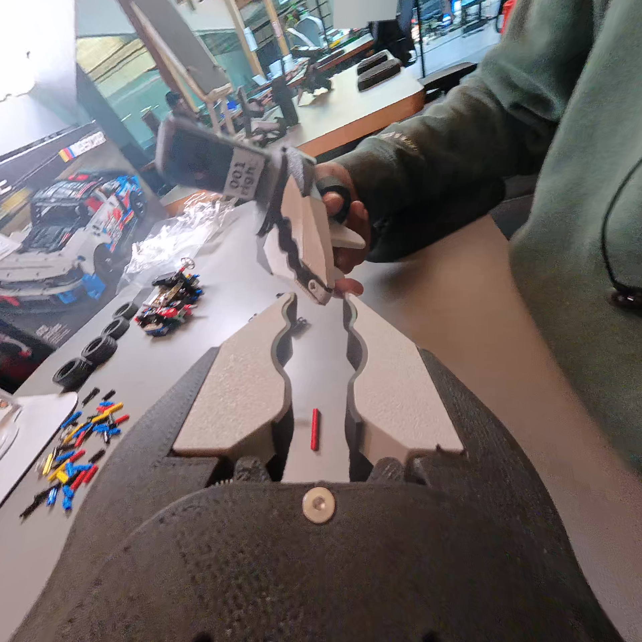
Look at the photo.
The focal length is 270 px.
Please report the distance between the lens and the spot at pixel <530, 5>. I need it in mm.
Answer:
226 millimetres
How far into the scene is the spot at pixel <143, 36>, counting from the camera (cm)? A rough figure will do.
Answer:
88 centimetres
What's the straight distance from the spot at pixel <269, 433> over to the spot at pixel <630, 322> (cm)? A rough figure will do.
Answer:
18 centimetres
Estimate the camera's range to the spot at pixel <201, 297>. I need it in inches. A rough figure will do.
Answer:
17 inches
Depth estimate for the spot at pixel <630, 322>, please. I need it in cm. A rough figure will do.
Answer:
13 centimetres
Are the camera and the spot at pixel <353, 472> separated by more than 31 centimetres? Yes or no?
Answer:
No
